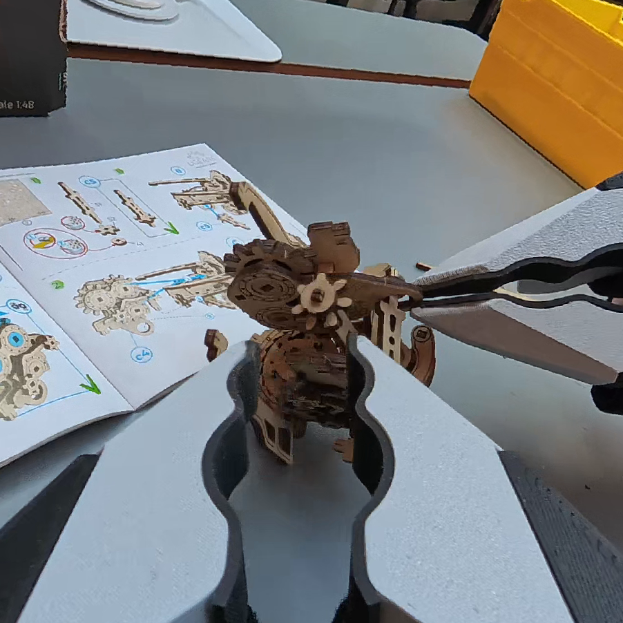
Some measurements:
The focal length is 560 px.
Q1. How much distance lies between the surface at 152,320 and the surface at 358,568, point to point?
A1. As the crow flies, the surface at 152,320 to the surface at 358,568 is 6.9 inches.

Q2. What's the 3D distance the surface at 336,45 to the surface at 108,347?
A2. A straight line from the surface at 336,45 to the surface at 108,347 would be 18.5 inches long.

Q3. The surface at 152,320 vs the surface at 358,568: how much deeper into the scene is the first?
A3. The surface at 152,320 sits deeper in the scene than the surface at 358,568, by 6.2 inches.

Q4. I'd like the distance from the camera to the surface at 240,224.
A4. As far as I can tell, the surface at 240,224 is 12.0 inches from the camera.

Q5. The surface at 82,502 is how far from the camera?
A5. The distance between the lens and the surface at 82,502 is 3.2 inches.

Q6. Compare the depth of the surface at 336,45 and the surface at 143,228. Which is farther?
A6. Between the surface at 336,45 and the surface at 143,228, the object deeper in the scene is the surface at 336,45.

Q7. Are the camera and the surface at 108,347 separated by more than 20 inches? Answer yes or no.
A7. No.

